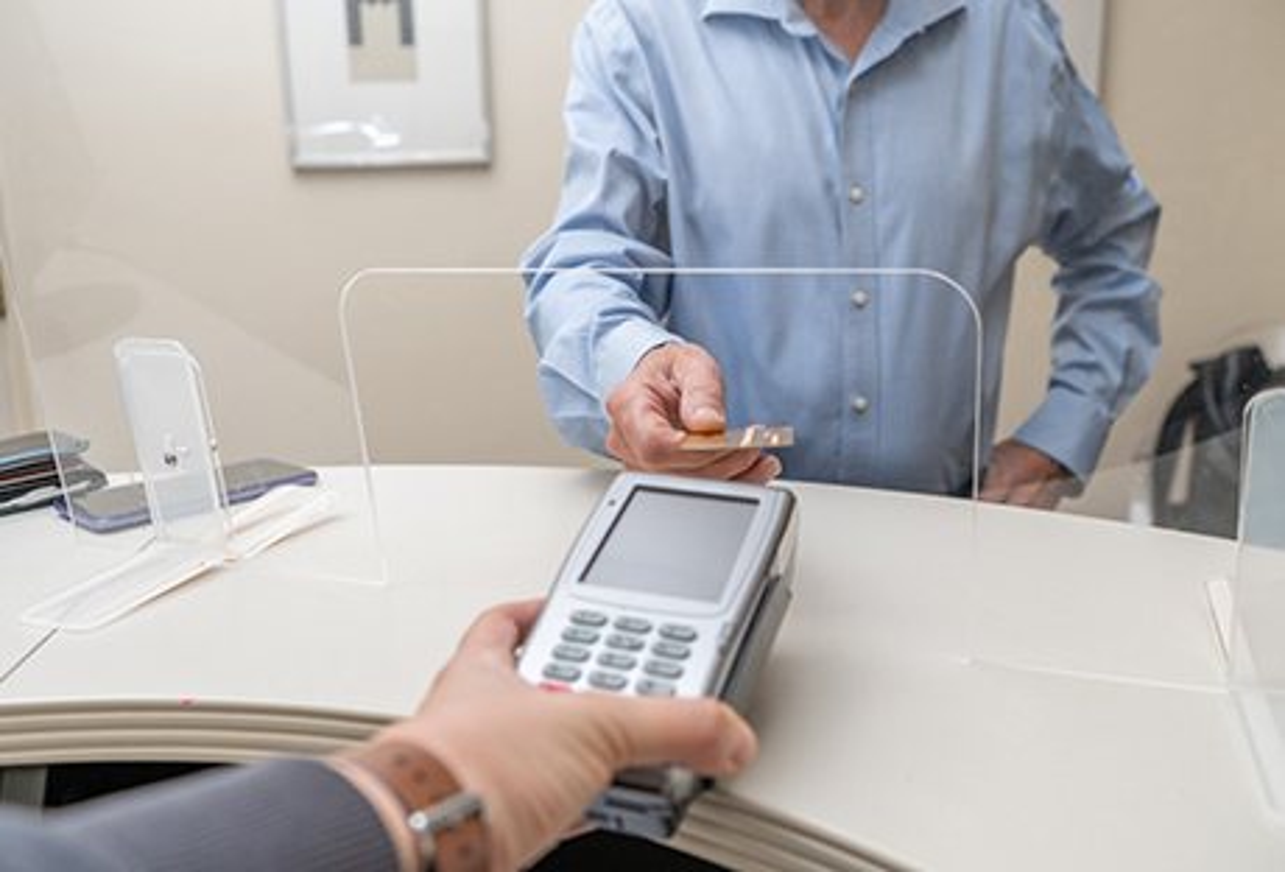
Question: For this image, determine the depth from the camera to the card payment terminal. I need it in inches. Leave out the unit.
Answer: 38.0

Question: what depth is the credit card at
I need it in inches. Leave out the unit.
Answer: 44.9

